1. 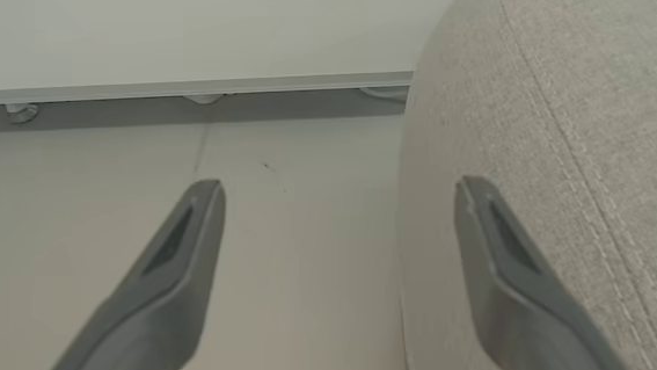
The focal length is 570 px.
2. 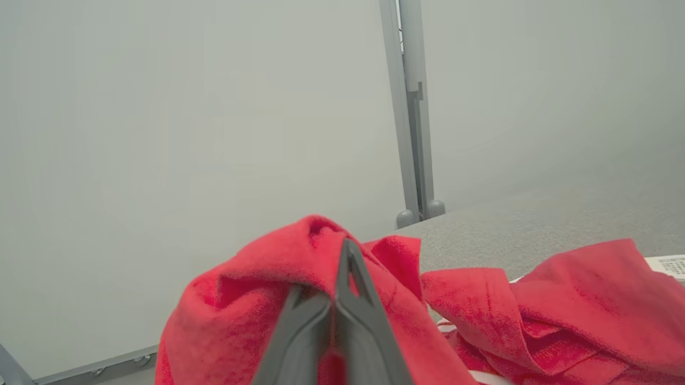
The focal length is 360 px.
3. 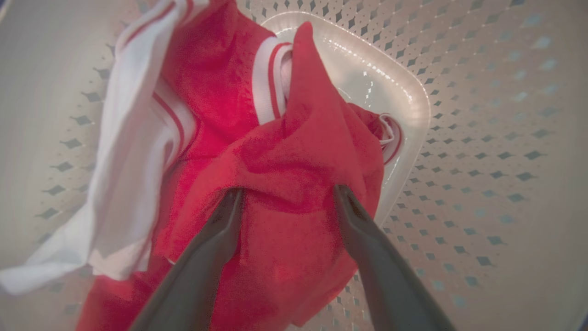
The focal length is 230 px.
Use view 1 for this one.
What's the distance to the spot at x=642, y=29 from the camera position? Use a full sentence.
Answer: Looking through the camera, the spot at x=642, y=29 is about 8.5 inches away.
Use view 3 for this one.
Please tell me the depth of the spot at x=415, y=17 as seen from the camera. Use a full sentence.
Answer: Relative to the camera, the spot at x=415, y=17 sits at a depth of 5.3 inches.
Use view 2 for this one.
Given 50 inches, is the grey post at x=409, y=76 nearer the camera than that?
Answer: Yes
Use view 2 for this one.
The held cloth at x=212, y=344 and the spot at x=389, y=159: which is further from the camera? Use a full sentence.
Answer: Between the held cloth at x=212, y=344 and the spot at x=389, y=159, the one lying at greater depth is the spot at x=389, y=159.
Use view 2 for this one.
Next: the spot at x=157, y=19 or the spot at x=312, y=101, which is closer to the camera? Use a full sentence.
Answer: Checking the spot at x=157, y=19 against the spot at x=312, y=101, the one with less depth is the spot at x=157, y=19.
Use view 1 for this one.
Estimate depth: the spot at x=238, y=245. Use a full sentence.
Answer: From the lens, the spot at x=238, y=245 is about 23.8 inches away.
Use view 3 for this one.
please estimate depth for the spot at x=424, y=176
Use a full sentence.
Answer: The distance between the lens and the spot at x=424, y=176 is 5.9 inches.
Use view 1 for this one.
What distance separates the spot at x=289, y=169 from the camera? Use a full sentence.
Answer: From where the picture was taken, the spot at x=289, y=169 is about 27.0 inches away.
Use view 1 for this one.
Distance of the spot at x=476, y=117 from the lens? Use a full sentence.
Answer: The distance from the camera to the spot at x=476, y=117 is 9.8 inches.
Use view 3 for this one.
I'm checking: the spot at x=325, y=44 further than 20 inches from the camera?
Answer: No
